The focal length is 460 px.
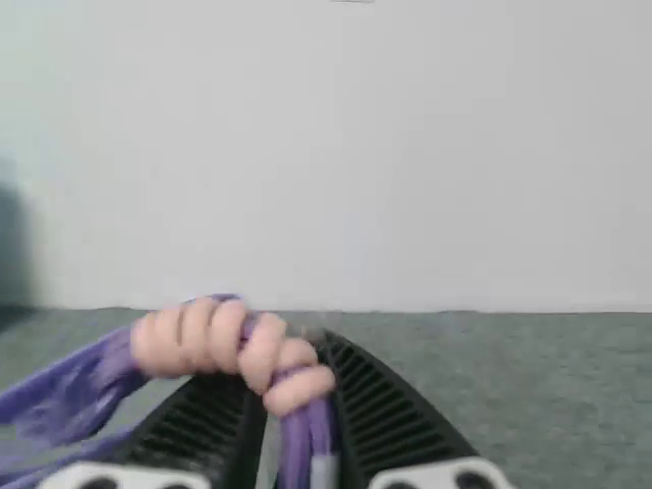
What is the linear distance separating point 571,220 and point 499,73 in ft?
0.575

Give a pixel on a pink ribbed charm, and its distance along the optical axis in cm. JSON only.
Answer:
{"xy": [219, 341], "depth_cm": 9.7}

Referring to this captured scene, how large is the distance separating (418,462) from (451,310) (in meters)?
0.481

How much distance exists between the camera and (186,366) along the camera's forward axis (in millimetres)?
100

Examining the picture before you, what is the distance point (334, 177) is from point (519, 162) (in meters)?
0.193

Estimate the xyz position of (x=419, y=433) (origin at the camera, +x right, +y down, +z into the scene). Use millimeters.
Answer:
(15, 35, 86)

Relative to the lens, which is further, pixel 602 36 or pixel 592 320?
pixel 592 320

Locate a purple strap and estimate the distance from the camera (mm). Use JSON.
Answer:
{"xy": [61, 391], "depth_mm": 105}

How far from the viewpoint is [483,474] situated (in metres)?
0.074

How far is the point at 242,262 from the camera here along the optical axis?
0.544 metres

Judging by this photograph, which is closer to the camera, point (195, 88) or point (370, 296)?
point (195, 88)

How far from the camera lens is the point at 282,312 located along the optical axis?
22.06 inches

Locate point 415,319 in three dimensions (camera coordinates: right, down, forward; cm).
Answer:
(9.1, 8.6, 53.0)

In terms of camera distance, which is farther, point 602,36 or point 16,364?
point 16,364

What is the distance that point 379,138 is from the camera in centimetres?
48.0

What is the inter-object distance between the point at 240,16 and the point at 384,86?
6.08 inches

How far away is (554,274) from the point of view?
0.520 metres

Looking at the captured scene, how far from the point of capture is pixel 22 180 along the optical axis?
1.721 feet

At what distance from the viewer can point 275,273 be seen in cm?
54.6
